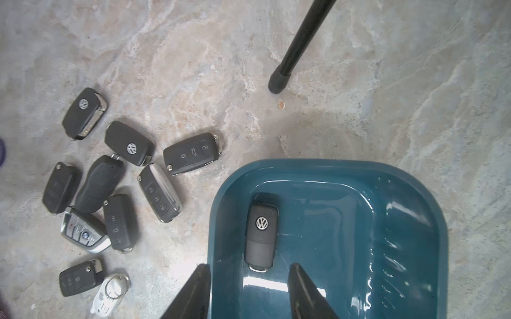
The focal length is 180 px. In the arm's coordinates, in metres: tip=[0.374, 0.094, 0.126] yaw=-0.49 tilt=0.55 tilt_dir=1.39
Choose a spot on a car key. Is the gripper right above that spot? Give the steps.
Car key: pixel (262, 234)
Going straight down, the gripper lands at: (265, 226)
Error right in the picture ≈ -0.003 m
Error up in the picture ≈ -0.009 m
Picture right, in the arm's axes = (cos(yaw), sin(yaw)) = (cos(-0.49), sin(-0.49)) = (0.882, -0.471)
Picture up, in the arm's axes = (-sin(yaw), cos(yaw)) = (0.471, 0.882)
Move = error right × picture right + error up × picture up = -0.003 × (0.882, -0.471) + (-0.009) × (0.471, 0.882) = (-0.007, -0.007) m
Target = tip + move = (0.374, 0.094) + (-0.007, -0.007) = (0.367, 0.087) m
Length of the move = √((-0.007)² + (-0.007)²) = 0.010 m
Lined up (within 0.02 m)? 0.010 < 0.02, so yes
